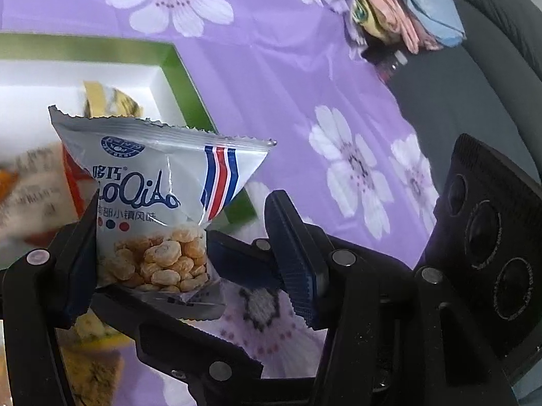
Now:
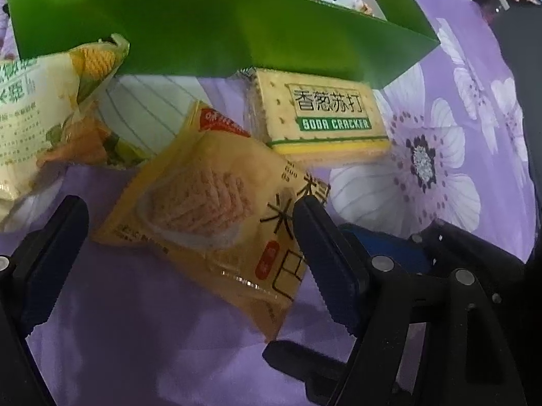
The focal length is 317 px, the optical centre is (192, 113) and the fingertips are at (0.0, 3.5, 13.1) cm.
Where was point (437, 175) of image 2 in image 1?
[281, 309]
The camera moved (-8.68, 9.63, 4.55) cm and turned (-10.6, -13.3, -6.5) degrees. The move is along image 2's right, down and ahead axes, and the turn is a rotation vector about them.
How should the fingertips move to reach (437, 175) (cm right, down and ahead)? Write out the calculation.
Same point in image 1: (281, 309)
Lens distortion: too large to triangulate
Estimated depth ≈ 21.3 cm
Right of the camera ≈ 21.4 cm
Down from the camera ≈ 5.4 cm
Offset = (right, down, depth) − fingertips = (21.4, 5.4, 21.3) − (0.0, 3.5, 13.1) = (21.4, 1.9, 8.2) cm
Between the fingers? no
